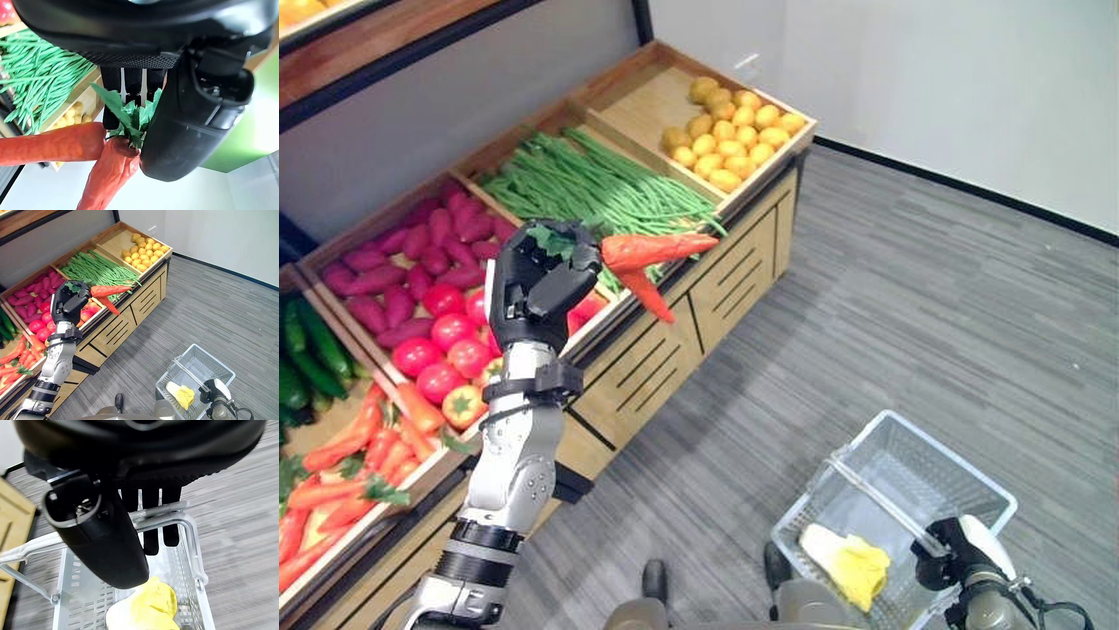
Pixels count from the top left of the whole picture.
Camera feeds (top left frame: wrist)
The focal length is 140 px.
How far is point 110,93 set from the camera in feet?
0.35

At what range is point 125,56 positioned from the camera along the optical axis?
60 millimetres

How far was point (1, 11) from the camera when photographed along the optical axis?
10.12 inches

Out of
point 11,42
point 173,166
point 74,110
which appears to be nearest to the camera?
point 173,166

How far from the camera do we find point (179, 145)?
6.4 centimetres

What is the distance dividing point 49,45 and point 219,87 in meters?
0.49

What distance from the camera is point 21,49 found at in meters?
0.35

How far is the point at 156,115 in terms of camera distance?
6.5 cm

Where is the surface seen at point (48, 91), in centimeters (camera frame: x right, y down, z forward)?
(-29.8, -4.3, 48.1)

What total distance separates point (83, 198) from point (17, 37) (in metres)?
0.37

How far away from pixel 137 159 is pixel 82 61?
0.56 metres

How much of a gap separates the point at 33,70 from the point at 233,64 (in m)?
0.49

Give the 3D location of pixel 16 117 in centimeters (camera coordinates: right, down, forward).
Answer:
(-32.4, 3.2, 38.5)

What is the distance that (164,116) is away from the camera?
61mm

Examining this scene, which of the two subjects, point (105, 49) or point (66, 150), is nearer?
point (105, 49)

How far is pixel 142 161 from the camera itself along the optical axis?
85 mm

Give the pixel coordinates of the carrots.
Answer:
[47, 142]

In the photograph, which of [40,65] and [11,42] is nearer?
[11,42]
